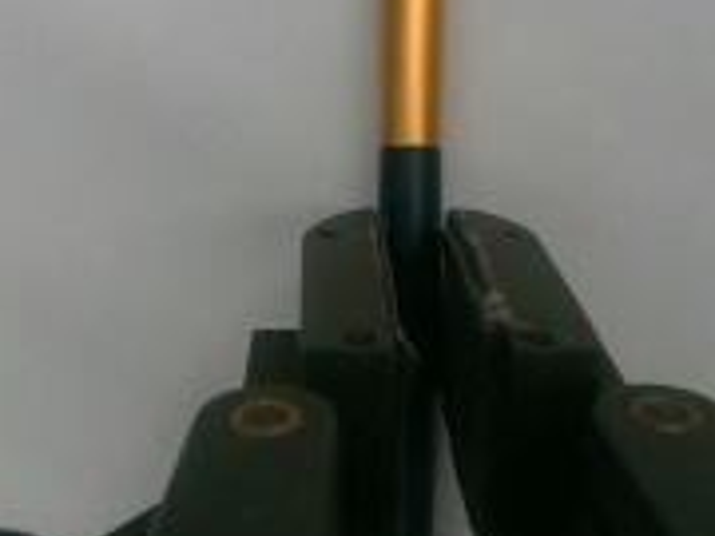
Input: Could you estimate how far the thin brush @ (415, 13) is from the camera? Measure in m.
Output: 0.108m
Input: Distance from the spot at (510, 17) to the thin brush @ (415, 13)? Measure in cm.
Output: 1.2cm
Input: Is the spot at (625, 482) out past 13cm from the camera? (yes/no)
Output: no
